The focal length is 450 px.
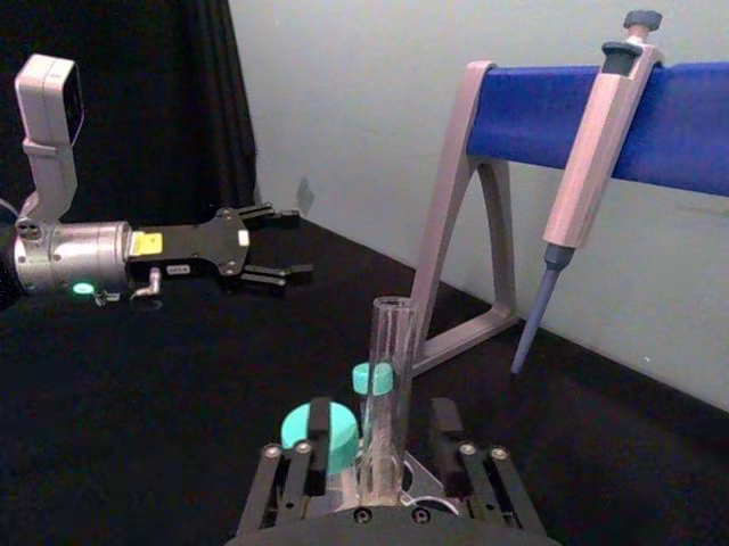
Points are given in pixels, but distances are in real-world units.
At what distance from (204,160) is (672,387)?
91.0cm

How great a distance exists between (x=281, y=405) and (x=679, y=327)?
35.7cm

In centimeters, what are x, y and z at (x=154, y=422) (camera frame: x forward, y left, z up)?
(37.6, 17.5, -12.6)

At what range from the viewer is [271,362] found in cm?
45.2

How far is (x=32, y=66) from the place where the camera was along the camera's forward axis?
0.856ft

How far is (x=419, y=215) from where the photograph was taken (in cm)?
62.6

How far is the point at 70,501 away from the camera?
30.8 centimetres

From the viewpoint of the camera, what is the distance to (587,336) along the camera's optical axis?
465 millimetres

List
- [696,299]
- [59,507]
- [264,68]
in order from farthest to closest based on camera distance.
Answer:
[264,68] > [696,299] > [59,507]

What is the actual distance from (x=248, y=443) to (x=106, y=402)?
152 millimetres

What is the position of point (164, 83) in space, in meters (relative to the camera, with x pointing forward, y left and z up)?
(0.874, 0.388, 0.374)

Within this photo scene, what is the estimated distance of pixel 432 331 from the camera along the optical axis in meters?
0.502

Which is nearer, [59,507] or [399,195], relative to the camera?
[59,507]

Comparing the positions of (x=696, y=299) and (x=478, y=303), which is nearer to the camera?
(x=696, y=299)

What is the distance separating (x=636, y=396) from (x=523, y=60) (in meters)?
0.333

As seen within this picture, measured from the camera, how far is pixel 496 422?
37.0 cm

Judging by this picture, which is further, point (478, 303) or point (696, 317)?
point (478, 303)

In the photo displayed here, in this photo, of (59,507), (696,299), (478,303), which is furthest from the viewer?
(478,303)

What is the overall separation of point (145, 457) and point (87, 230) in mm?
185

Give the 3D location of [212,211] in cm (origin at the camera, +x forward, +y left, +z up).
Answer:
(101.3, 33.8, 14.1)

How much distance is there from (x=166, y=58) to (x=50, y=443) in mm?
763

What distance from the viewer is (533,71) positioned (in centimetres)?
32.4

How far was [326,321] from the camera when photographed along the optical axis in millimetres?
523
